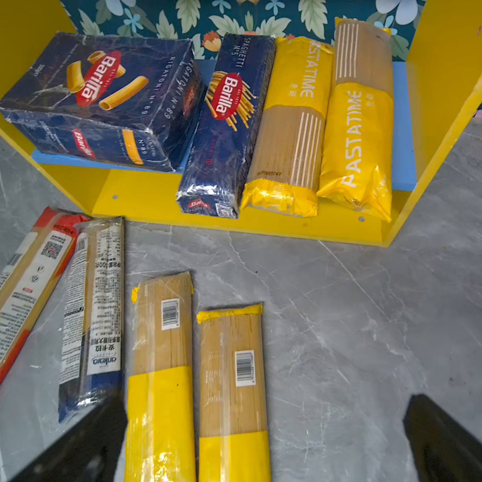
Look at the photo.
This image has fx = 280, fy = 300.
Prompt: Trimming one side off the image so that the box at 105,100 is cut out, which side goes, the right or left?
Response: left

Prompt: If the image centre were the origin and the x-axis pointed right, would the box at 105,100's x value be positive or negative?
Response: negative

